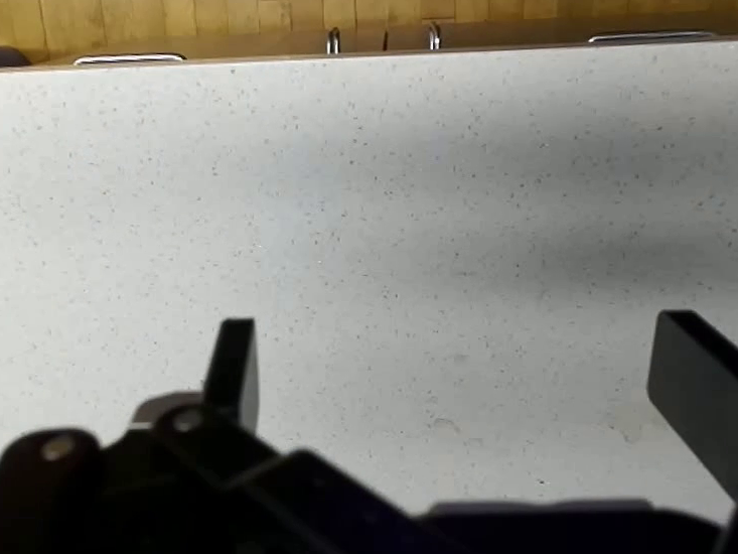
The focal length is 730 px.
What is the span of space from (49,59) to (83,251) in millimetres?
983

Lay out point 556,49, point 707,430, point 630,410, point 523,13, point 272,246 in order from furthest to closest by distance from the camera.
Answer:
point 523,13 → point 630,410 → point 272,246 → point 556,49 → point 707,430

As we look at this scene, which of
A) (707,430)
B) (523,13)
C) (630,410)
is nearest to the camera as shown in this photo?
(707,430)

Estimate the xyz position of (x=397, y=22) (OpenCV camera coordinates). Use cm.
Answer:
(5.0, -46.4, 133.9)

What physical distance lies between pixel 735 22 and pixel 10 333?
1.292 m

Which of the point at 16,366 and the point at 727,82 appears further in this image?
the point at 16,366

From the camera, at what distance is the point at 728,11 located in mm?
1324

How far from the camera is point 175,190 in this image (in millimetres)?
540

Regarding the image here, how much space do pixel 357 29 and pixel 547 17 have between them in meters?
0.339

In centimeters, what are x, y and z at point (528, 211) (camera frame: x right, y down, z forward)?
(11.4, -4.8, 53.9)

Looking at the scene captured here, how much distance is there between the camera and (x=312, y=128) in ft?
1.705

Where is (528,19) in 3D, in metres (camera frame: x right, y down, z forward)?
(0.284, -0.463, 1.335)

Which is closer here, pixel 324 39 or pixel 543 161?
pixel 543 161

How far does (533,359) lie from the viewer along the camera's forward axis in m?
0.585

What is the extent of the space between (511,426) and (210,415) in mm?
524

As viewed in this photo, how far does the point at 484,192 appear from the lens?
53.4 cm

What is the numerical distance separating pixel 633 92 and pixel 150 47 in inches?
42.62

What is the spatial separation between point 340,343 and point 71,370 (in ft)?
0.752

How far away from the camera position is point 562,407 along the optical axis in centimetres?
60.0

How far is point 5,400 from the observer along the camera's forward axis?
0.617m

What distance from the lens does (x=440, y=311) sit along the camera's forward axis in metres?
0.571

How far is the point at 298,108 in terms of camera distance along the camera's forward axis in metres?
0.514
